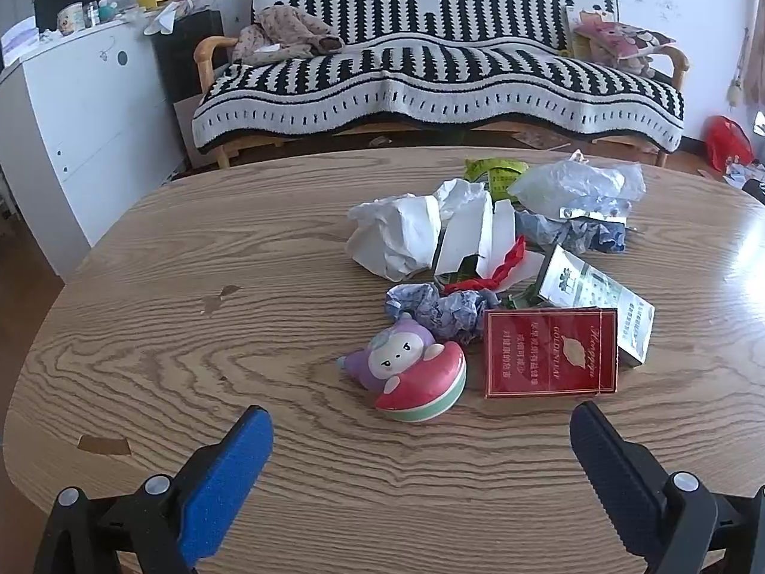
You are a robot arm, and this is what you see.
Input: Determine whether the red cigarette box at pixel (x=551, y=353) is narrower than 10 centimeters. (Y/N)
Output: Y
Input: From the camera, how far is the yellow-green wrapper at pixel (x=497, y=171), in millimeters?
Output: It's about 380 millimeters away.
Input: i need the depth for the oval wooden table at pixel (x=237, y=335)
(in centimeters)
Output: 27.6 centimeters from the camera.
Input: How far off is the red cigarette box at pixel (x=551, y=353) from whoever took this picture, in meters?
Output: Maybe 0.220 meters.
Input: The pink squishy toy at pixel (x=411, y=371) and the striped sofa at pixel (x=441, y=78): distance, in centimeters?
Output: Approximately 96.2 centimeters.
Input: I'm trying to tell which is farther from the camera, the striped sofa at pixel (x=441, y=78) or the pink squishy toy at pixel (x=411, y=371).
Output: The striped sofa is further.
